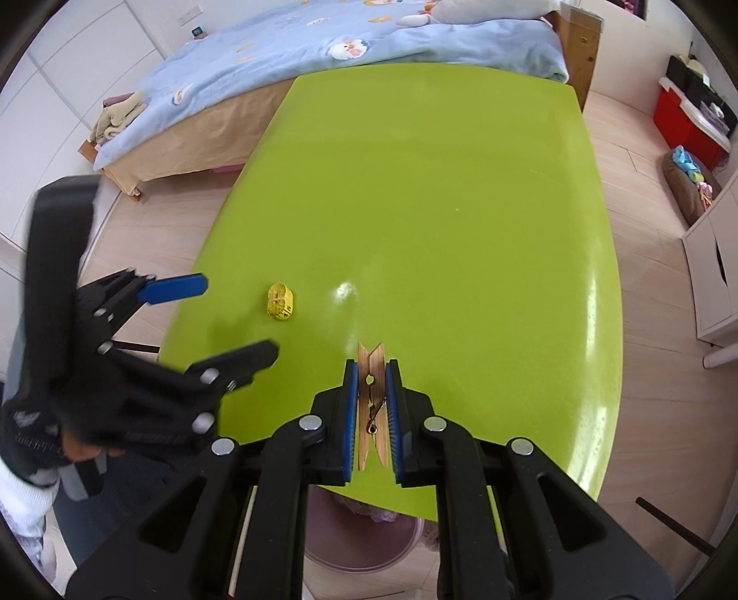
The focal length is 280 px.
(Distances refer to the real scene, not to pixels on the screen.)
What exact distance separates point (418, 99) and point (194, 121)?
664mm

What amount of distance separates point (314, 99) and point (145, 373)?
1.437 feet

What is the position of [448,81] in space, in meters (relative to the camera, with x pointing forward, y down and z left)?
(0.317, -0.322, -0.117)

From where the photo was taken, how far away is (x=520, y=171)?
0.24 metres

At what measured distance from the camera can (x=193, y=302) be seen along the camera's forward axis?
0.27 m

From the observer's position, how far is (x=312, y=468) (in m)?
0.06

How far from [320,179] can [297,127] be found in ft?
0.44

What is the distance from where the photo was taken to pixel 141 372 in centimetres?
9.4

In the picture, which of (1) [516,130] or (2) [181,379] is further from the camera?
(1) [516,130]

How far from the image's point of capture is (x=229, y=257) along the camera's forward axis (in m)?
0.27

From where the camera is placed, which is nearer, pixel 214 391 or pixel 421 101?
pixel 214 391

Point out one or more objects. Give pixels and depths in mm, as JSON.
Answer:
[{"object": "pinkish bin", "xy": [360, 540], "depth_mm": 361}, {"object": "wooden clothespin", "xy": [371, 369], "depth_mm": 115}]

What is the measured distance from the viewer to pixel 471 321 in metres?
0.20

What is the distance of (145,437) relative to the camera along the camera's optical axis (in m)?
0.08

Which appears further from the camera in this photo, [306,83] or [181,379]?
[306,83]

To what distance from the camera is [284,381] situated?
213 mm

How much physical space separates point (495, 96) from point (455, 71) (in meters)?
0.10

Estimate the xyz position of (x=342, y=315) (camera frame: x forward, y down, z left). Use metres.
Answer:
(0.223, 0.013, 0.021)
